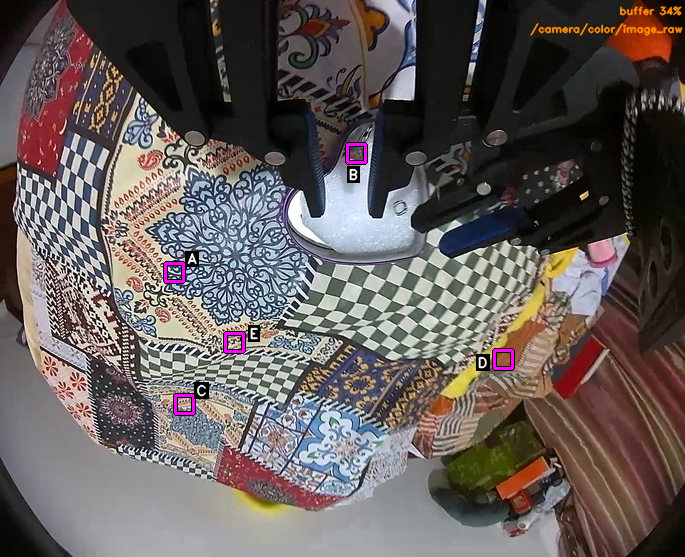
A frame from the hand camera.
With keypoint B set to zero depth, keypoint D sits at 17 in.
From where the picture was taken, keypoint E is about 9 in away.
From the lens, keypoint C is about 13 in away.
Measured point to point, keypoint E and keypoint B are 8 in apart.
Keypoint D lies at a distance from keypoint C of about 28 in.
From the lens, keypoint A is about 7 in away.
